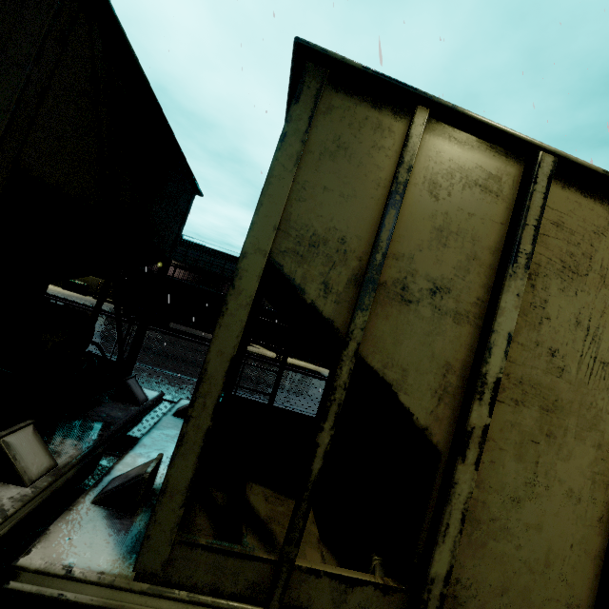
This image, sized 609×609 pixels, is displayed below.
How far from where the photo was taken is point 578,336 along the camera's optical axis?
1.87 m

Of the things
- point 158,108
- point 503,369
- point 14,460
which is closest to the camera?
point 503,369

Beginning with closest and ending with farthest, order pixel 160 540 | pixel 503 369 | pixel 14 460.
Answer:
pixel 160 540
pixel 503 369
pixel 14 460

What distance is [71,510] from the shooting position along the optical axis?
1772mm

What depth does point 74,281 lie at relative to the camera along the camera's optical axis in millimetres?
26953

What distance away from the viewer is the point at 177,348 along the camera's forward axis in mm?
16984

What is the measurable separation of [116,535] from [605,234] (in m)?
3.43

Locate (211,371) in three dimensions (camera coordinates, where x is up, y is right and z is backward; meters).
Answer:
(-0.34, -0.47, -1.55)

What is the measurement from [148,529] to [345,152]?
2198 mm

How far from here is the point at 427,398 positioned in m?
1.72

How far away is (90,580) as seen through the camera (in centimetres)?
143

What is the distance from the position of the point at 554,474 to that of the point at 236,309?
6.86 feet

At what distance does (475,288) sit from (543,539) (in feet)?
4.97

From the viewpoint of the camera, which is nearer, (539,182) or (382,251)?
(382,251)

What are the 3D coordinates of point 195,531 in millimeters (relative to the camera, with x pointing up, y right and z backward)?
(-1410, -677, -1892)

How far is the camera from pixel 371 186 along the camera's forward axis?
1727mm

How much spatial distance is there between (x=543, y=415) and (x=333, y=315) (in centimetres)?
141

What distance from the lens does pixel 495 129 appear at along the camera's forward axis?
1.75m

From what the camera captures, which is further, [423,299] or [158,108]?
[158,108]

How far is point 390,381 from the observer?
1.69 m

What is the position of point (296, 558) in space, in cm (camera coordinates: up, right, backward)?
(-129, -4, -154)

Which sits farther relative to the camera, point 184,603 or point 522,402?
point 522,402

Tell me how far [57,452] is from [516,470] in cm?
310
